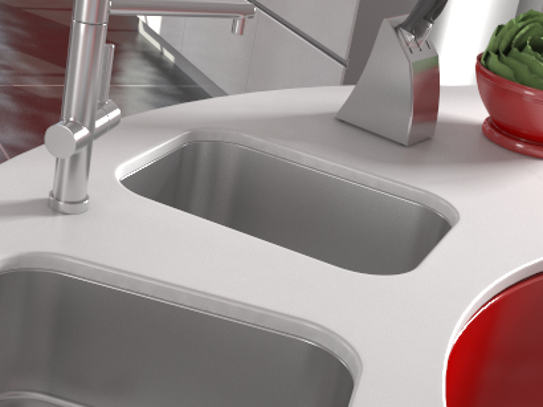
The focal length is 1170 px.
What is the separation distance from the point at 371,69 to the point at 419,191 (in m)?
0.24

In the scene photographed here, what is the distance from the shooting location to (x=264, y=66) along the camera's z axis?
4093 millimetres

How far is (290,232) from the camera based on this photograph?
175 centimetres

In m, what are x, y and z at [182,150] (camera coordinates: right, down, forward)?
(-0.13, -0.08, 1.71)

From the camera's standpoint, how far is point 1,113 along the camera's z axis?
406 centimetres

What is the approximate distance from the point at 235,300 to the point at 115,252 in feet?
0.50

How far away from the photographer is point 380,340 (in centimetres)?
124

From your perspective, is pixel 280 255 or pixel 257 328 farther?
pixel 280 255

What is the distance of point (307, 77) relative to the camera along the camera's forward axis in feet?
12.6

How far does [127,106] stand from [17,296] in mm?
3083

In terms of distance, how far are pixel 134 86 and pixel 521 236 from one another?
3153 mm

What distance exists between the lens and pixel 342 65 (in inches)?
143

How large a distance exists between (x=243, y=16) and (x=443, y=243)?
15.1 inches

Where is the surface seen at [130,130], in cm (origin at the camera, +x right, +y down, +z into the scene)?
(-20, -10, 167)

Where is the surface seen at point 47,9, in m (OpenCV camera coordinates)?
(-1.03, -0.89, 5.33)

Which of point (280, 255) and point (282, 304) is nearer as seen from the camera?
point (282, 304)

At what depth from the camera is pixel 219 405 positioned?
4.28 ft

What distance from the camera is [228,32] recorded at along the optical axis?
433 centimetres

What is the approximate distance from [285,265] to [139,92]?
127 inches

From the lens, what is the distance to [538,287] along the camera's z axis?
1527 millimetres
